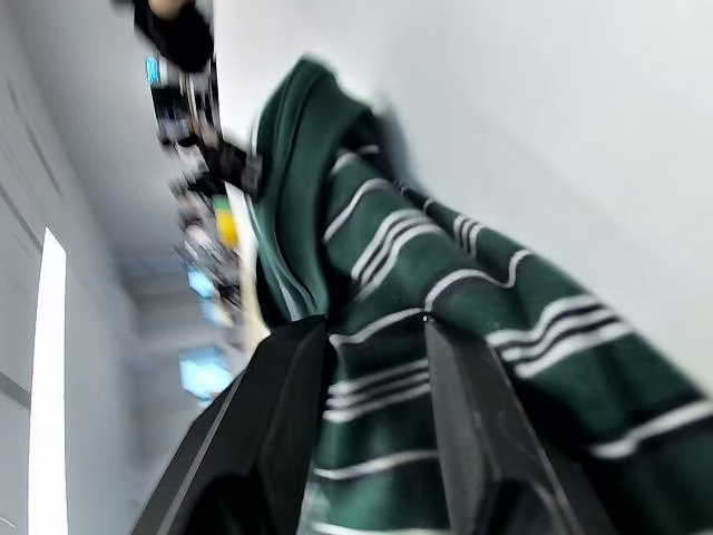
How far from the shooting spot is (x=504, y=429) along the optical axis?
5.9cm

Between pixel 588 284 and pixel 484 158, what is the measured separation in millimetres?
43

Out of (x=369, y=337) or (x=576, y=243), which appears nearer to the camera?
(x=576, y=243)

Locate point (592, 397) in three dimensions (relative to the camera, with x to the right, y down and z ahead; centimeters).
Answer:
(4.4, 2.0, 6.5)

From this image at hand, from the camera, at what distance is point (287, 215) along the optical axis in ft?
0.430

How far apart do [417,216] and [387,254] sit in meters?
0.016

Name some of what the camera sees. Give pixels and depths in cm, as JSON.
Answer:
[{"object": "T-shirt", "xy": [384, 369], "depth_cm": 9.8}]

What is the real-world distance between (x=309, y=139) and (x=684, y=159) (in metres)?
0.107

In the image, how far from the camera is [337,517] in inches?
3.64

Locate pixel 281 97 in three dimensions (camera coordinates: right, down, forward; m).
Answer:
(-0.034, -0.079, 0.138)

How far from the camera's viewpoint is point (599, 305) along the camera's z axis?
7.0 cm

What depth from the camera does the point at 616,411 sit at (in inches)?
2.46

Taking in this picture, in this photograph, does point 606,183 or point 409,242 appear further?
point 409,242

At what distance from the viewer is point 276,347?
79 mm

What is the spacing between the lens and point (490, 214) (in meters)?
0.094

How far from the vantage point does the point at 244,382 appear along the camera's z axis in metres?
0.067

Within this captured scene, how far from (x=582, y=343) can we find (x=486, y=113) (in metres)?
0.062
